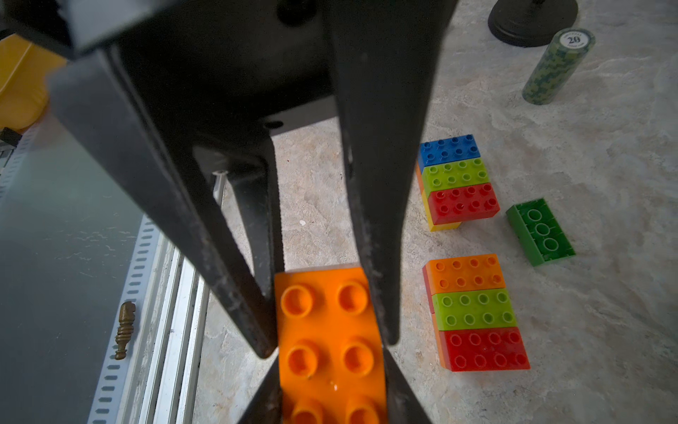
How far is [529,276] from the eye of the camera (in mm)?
268

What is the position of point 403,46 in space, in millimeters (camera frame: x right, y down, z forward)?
(13, -29, 41)

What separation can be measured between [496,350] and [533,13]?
498 millimetres

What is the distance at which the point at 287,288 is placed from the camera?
3.02 inches

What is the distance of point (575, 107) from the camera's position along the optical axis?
33.6 centimetres

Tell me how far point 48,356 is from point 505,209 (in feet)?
2.12

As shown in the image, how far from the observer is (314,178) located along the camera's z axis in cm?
36.1

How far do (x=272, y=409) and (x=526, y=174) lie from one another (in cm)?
38.5

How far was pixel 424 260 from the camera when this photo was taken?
293 mm

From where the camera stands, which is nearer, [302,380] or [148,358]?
[302,380]

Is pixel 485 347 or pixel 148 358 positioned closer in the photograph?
pixel 485 347

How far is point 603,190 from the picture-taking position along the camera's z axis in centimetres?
28.9

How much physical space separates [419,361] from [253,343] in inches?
9.54

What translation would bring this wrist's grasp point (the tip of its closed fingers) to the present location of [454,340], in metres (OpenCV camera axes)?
(0.116, 0.050, 0.125)

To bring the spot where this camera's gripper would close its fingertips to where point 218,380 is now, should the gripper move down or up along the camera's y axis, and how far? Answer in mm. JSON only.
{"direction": "down", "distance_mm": 120}

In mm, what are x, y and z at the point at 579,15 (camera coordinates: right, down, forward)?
(419, -326, 399)

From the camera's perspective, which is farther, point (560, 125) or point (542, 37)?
point (542, 37)

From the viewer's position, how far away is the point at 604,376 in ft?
0.74

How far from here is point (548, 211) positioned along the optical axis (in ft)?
0.85

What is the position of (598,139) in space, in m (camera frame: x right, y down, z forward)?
(0.357, -0.105, 0.313)

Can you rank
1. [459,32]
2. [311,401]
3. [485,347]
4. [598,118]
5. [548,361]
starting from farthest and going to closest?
[459,32]
[598,118]
[548,361]
[485,347]
[311,401]

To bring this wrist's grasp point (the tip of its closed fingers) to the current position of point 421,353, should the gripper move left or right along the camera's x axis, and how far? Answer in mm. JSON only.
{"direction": "right", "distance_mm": 100}

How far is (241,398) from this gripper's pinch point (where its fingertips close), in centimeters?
24.0

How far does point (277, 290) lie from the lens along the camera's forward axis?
0.258 ft

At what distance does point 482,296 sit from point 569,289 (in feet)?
0.38

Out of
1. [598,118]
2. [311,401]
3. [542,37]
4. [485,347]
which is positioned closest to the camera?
[311,401]

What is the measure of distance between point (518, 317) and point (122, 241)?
0.56m
